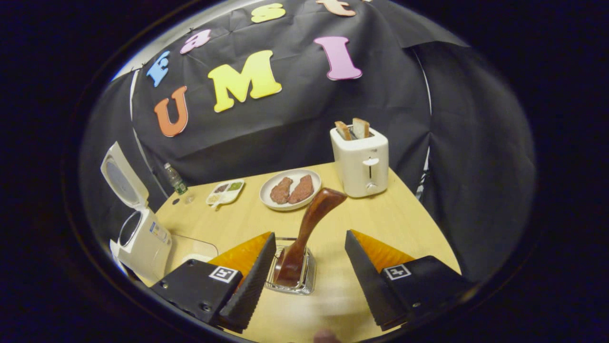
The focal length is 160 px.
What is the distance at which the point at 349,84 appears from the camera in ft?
1.83

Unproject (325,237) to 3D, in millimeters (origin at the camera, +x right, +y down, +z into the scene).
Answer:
(41, 154, 305)

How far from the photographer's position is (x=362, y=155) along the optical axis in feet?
1.03

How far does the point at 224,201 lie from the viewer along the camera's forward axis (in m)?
0.49

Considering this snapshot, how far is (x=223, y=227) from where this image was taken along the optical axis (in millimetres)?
389

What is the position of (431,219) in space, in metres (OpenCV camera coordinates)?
(0.288, 0.119, 0.247)

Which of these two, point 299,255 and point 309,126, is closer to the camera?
point 299,255

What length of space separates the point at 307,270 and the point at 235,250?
0.13 m

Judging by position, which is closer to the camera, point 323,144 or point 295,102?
point 295,102

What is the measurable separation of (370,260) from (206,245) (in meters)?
0.44

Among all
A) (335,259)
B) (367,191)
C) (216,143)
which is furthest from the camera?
(216,143)

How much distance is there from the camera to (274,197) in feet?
1.50

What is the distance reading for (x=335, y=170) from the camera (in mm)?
543

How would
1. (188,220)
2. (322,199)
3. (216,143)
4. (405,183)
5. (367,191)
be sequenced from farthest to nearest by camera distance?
(405,183)
(216,143)
(188,220)
(367,191)
(322,199)

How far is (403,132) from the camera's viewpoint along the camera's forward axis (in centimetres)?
63.9

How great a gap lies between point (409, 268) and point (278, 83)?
75.7 cm

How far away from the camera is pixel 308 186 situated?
0.47 m

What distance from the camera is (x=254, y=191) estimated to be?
0.54 m

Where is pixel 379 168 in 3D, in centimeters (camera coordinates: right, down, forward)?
(16.9, -1.5, 32.5)

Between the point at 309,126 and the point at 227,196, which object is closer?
the point at 227,196

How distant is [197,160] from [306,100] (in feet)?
2.27

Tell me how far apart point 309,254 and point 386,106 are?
0.74 m

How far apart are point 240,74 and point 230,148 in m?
0.44
